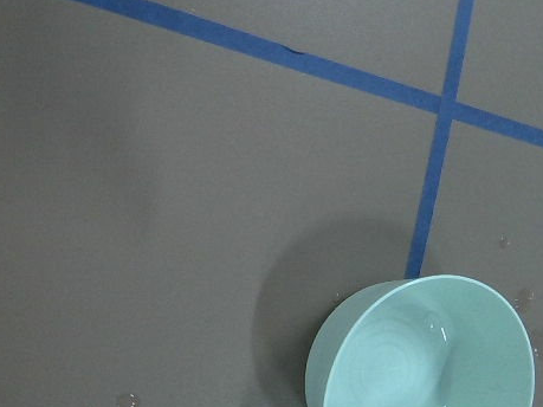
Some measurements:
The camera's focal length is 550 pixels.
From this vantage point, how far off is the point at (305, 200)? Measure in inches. 11.0 in
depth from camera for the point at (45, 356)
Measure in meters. 0.238 m
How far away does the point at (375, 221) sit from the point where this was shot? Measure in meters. 0.295 m
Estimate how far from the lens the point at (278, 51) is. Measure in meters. 0.272 m
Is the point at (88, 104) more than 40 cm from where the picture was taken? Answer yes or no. no
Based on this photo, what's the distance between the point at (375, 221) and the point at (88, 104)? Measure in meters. 0.156 m
